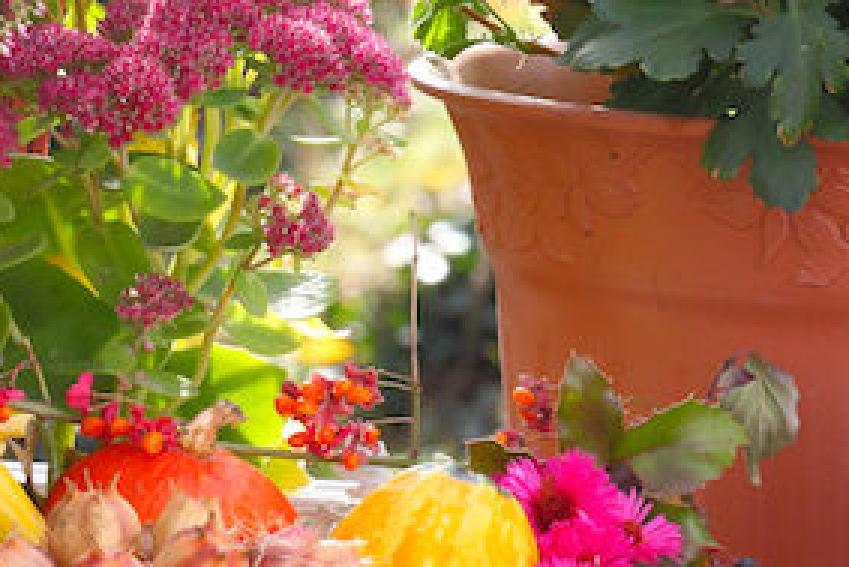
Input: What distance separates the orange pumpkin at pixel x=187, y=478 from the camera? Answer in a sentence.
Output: It's roughly 1.31 meters from the lens.
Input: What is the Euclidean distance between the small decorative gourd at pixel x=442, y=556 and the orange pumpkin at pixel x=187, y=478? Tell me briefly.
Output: Looks like 0.10 meters.
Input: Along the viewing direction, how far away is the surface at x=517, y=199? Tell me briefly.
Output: Roughly 1.46 meters from the viewpoint.
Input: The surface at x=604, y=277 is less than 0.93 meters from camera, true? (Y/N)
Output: N.
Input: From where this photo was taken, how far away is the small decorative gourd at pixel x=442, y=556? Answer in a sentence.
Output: Its depth is about 1.27 meters.
